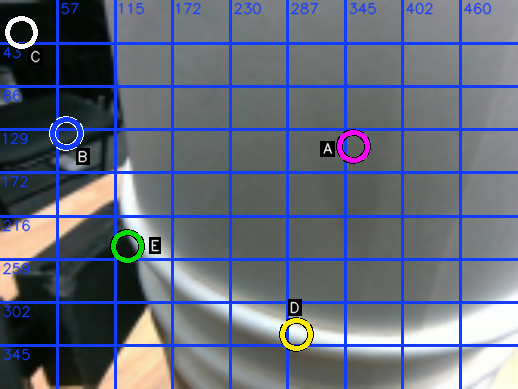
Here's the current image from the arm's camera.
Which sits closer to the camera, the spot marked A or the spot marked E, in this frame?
spot marked A
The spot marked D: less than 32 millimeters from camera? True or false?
false
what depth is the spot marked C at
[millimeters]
952
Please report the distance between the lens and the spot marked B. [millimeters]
1070
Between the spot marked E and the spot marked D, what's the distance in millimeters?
48
